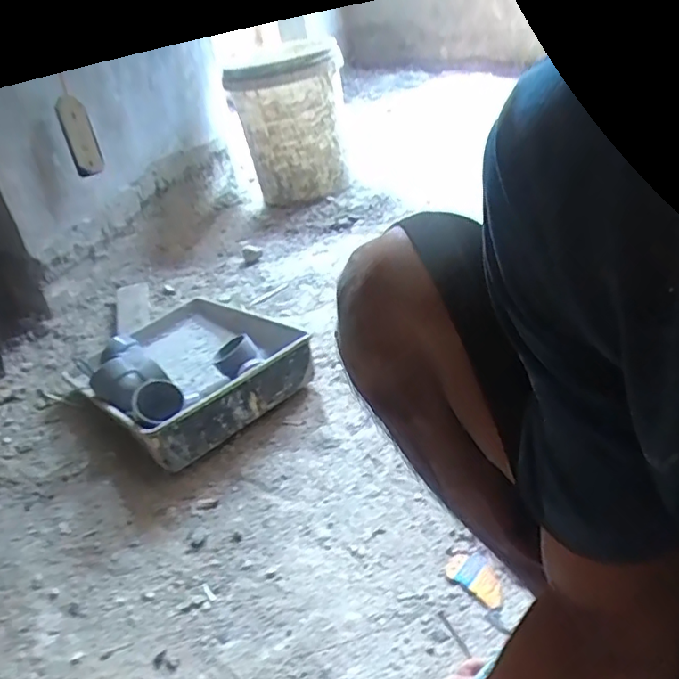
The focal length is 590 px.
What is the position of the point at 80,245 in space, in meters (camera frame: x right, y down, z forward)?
(-0.517, -0.188, 1.178)

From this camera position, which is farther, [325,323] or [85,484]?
[325,323]

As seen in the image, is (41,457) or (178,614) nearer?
(178,614)

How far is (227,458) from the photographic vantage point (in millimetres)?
798

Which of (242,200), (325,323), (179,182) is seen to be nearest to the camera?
(325,323)

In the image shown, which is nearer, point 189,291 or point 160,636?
point 160,636

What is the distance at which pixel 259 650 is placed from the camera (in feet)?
1.881

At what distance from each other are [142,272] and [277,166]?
49.4cm

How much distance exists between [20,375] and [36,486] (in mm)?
301

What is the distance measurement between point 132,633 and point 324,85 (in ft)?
4.481

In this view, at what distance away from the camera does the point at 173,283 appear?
128.0 cm

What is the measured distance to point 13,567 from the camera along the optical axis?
26.94 inches

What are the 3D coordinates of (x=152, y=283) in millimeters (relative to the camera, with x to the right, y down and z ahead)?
(-406, -121, 1284)

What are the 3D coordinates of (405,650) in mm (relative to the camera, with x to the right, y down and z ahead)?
(63, 297, 562)

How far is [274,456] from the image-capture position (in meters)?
0.781

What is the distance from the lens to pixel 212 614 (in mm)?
612

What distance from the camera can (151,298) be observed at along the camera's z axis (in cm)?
121.3

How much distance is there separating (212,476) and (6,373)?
1.631ft

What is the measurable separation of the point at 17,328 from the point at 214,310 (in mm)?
399

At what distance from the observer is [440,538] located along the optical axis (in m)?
0.659

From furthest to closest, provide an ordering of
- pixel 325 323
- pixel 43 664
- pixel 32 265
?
pixel 32 265, pixel 325 323, pixel 43 664

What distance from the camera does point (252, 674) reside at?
55.5cm

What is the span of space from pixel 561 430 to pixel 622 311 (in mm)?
72
